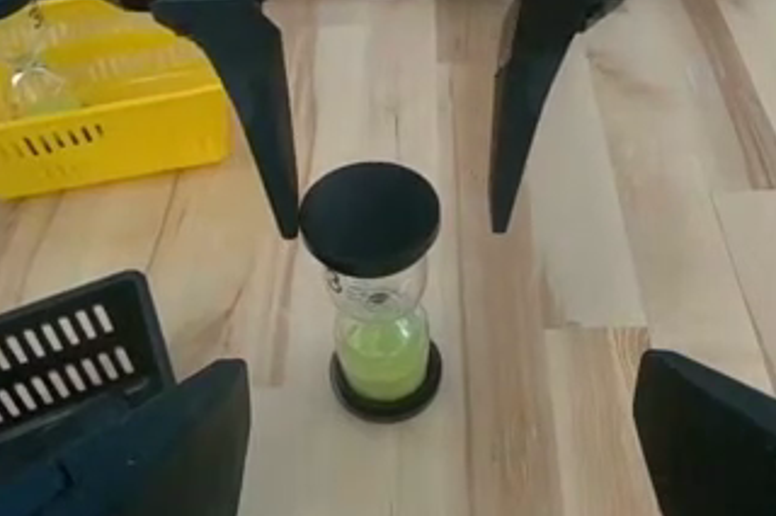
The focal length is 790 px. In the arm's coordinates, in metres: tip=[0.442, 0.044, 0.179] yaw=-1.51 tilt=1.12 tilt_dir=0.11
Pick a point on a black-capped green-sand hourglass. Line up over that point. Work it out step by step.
Black-capped green-sand hourglass: at (381, 287)
Where the gripper would land: below the image
Gap right in the image ≈ -0.022 m
Gap up in the image ≈ 0.107 m
Image right, in the arm's axes = (cos(yaw), sin(yaw)) = (cos(-1.51), sin(-1.51)) = (0.061, -0.998)
Image up, in the arm's axes = (-sin(yaw), cos(yaw)) = (0.998, 0.061)
Move = gap right × image right + gap up × image up = -0.022 × (0.061, -0.998) + 0.107 × (0.998, 0.061) = (0.105, 0.028) m
Goal = tip + move = (0.442, 0.044) + (0.105, 0.028) = (0.547, 0.072) m
Length of the move = √(0.105² + 0.028²) = 0.109 m
Lined up before moving (within 0.02 m)? 0.109 ≥ 0.02, so no
